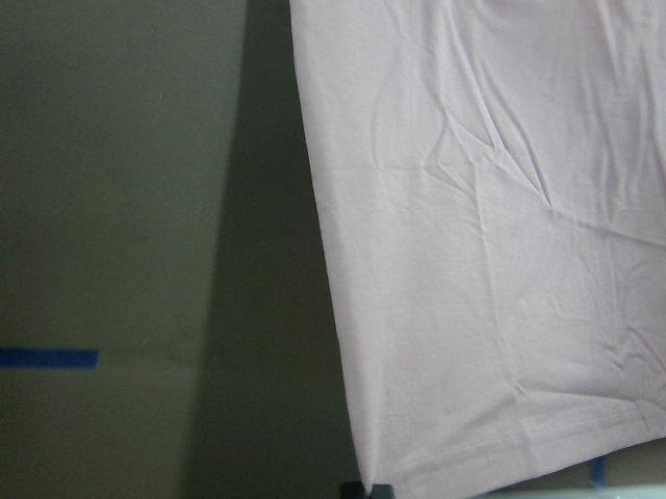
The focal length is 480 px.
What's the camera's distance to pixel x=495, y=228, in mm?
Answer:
Approx. 292 mm.
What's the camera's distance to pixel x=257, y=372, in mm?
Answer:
Approx. 269 mm.
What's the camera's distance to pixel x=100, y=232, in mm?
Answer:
Approx. 255 mm.
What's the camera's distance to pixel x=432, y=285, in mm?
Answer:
Approx. 266 mm.
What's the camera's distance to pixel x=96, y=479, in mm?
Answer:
Approx. 251 mm.
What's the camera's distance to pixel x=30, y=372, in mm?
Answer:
Approx. 246 mm.
